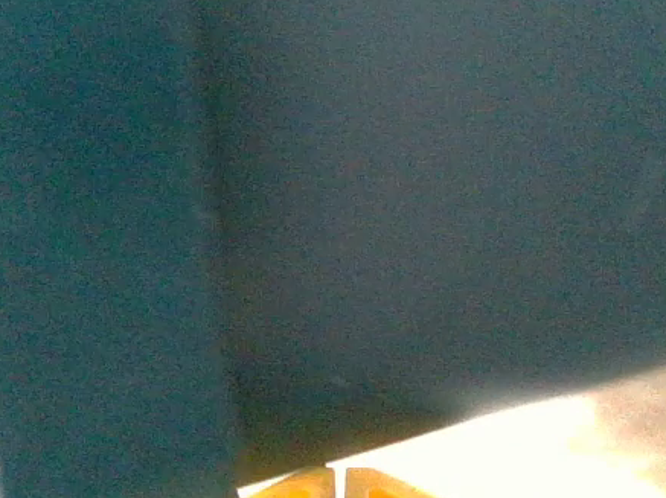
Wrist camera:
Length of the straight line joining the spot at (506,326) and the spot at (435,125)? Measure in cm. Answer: about 2.0 cm
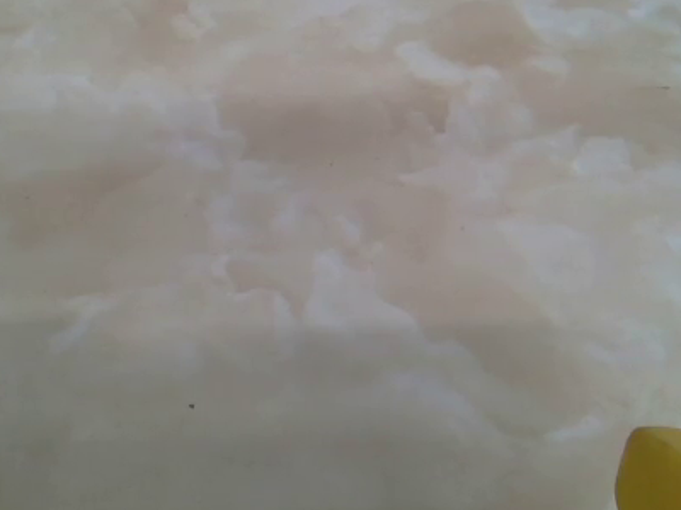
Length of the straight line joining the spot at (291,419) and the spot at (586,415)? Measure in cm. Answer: about 6.7 cm
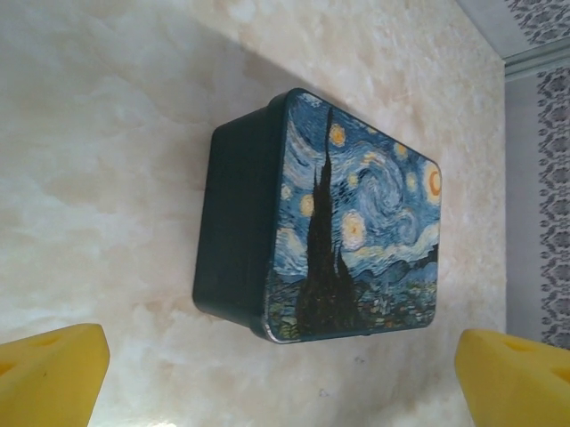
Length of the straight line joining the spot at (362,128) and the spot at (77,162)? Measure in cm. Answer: about 15.9 cm
